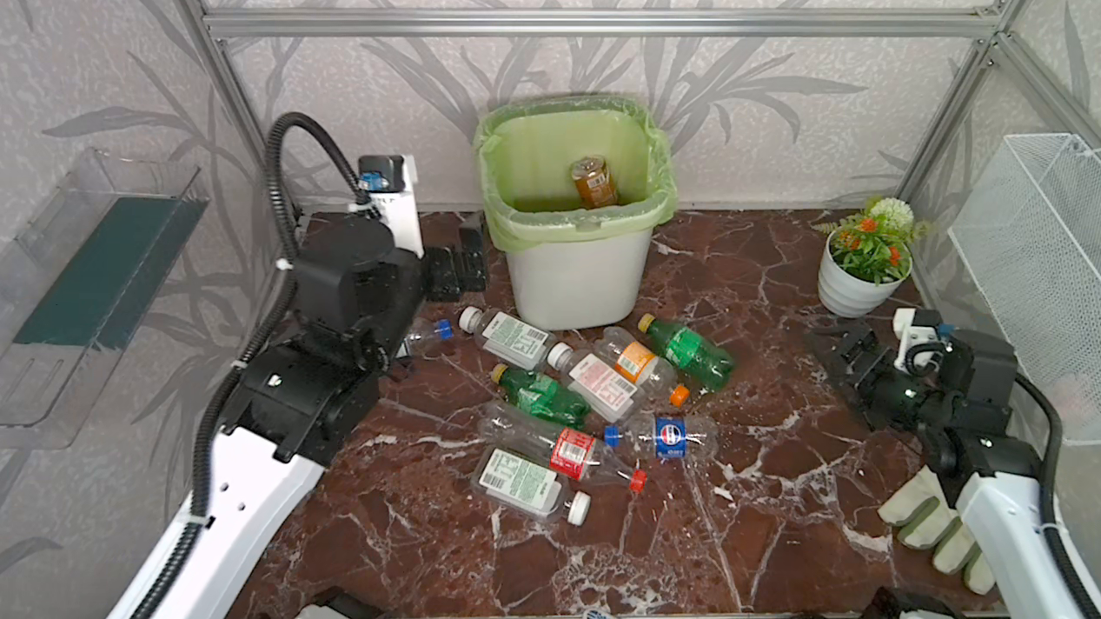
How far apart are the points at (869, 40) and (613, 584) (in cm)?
90.4
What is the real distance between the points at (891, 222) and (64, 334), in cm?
110.0
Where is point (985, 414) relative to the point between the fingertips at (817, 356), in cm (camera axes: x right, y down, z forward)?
8.5, 2.8, -20.0
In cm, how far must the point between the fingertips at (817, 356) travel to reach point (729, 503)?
24.1
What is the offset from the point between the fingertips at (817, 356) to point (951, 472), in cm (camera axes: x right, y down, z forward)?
3.4, 7.5, -23.0
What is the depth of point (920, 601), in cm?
66.9
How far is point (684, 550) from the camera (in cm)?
84.1
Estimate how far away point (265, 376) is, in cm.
45.6
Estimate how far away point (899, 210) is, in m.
1.016
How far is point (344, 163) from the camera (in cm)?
51.3
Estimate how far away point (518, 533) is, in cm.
85.6
